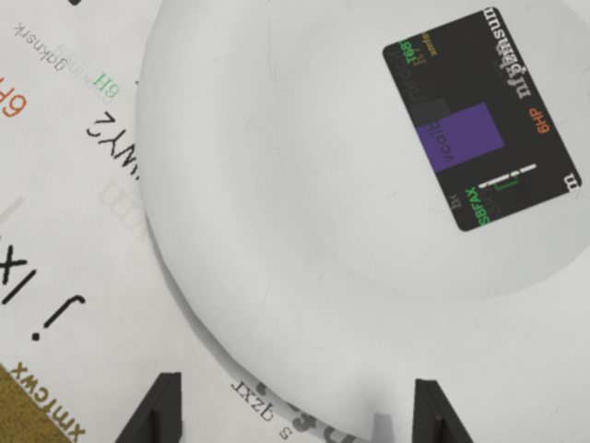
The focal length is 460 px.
Depth to point (182, 191), please. Tell me briefly. -> Depth: 179 mm.
Estimate how far from the lens the card at (480, 119) is. Tell me briefly. -> Around 191 mm.
The plate at (362, 217) is how far from the camera? Tell me briefly. -> Roughly 187 mm from the viewpoint.
What's the distance from my viewpoint to point (430, 346)? Answer in a sentence. -> I'd say 174 mm.
How far does point (314, 146) lie from the point of view of this shot? Answer in a sentence. -> It's roughly 192 mm from the lens.
